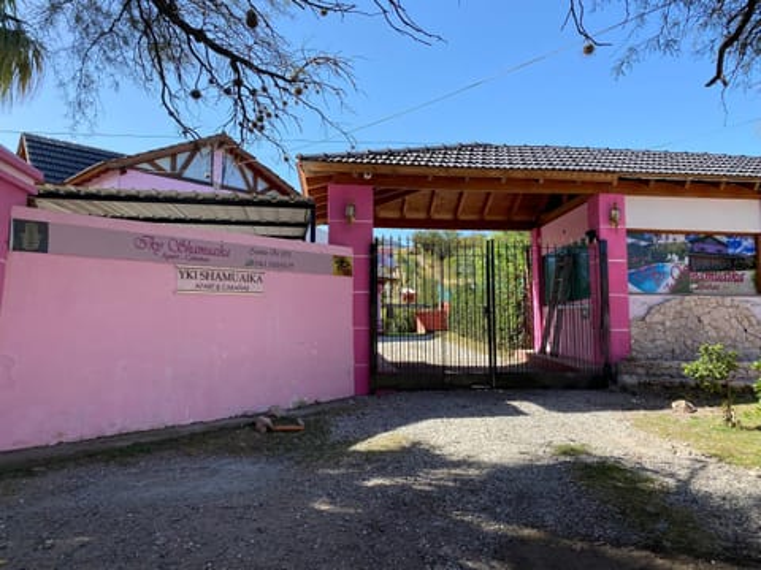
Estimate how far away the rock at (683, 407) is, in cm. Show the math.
Edges: (670, 405), (697, 408)
True size ≈ 36.2 cm
Apparent size = √((697 - 670)² + (408 - 405)²) = 27 px
Focal length ≈ 530 px
Depth = focal length · true size / apparent size = 530 · 36.2 / 27 = 710.6 cm
